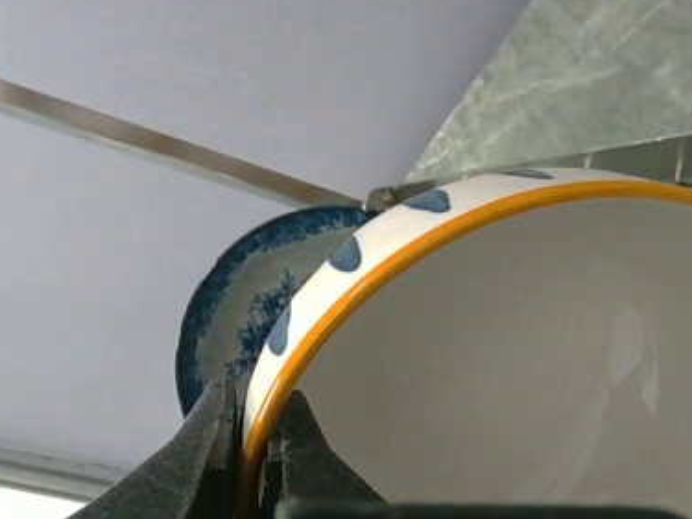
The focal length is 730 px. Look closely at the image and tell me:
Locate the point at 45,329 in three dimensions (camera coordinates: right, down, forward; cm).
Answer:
(-26.9, 6.2, 62.7)

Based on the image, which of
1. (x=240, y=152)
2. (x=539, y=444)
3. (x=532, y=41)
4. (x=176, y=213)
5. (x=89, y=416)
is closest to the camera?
(x=539, y=444)

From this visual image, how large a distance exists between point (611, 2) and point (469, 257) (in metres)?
0.255

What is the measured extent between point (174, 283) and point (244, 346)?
329 mm

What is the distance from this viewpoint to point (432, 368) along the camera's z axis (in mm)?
162

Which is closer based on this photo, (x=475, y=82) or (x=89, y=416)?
(x=475, y=82)

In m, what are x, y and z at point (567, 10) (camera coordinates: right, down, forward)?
(0.111, -0.125, 0.385)

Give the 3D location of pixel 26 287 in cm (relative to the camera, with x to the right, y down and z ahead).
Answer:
(-26.9, 2.3, 59.2)

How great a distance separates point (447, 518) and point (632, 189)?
11.2 cm

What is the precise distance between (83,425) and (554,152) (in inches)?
22.56

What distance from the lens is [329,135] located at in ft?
1.662

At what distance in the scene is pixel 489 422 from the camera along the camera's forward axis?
170 mm

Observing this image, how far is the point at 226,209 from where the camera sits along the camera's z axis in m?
0.551

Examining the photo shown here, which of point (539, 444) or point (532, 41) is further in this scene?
point (532, 41)

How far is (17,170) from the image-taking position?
0.511 meters

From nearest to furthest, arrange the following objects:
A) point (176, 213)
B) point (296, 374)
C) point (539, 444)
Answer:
point (296, 374) → point (539, 444) → point (176, 213)

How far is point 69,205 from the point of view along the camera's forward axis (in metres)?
0.538

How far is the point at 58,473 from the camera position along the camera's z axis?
0.761 meters

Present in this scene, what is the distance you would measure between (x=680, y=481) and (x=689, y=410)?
0.060 feet

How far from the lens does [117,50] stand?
1.487 feet

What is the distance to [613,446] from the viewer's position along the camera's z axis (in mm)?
174

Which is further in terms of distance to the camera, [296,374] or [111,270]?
[111,270]

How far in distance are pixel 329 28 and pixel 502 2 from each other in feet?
0.343
